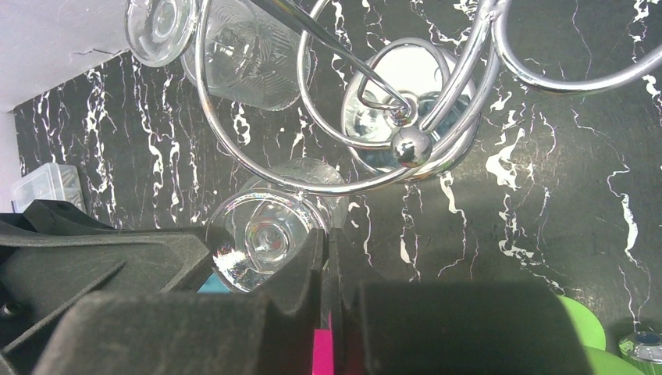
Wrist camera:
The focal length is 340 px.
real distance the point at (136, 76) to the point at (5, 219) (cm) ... 45.8
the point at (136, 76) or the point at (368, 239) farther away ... point at (136, 76)
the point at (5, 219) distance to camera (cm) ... 15.7
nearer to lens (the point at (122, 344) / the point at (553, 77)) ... point at (122, 344)
